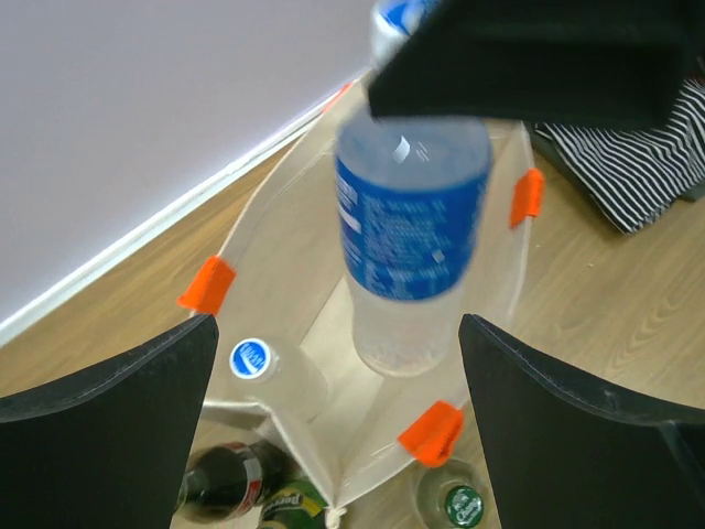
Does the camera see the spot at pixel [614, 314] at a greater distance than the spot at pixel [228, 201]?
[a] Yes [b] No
b
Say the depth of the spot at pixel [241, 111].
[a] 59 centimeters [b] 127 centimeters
a
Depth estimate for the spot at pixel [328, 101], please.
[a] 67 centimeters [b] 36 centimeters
a
